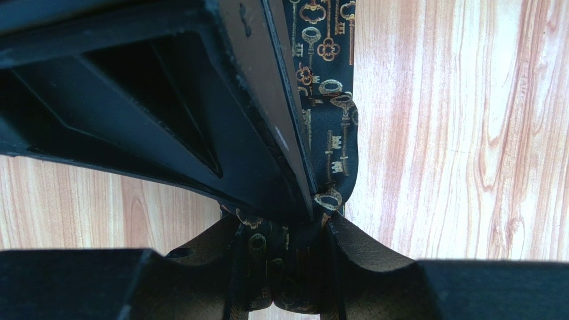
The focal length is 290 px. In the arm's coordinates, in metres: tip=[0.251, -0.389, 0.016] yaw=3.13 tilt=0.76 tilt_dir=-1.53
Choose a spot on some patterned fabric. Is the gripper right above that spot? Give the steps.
Patterned fabric: pixel (283, 274)
Going straight down, the gripper lands at: (287, 199)
Offset right in the picture ≈ 0.001 m
Offset up in the picture ≈ -0.019 m
Picture right, in the arm's axes = (cos(yaw), sin(yaw)) = (cos(3.13), sin(3.13)) = (-1.000, 0.012)
Picture up, in the arm's axes = (-sin(yaw), cos(yaw)) = (-0.012, -1.000)
Move = offset right × picture right + offset up × picture up = 0.001 × (-1.000, 0.012) + (-0.019) × (-0.012, -1.000) = (-0.001, 0.019) m
Goal = tip + move = (0.251, -0.389) + (-0.001, 0.019) = (0.250, -0.370) m
Length of the move = √((-0.001)² + 0.019²) = 0.019 m
Lined up (within 0.02 m)? 0.019 < 0.02, so yes
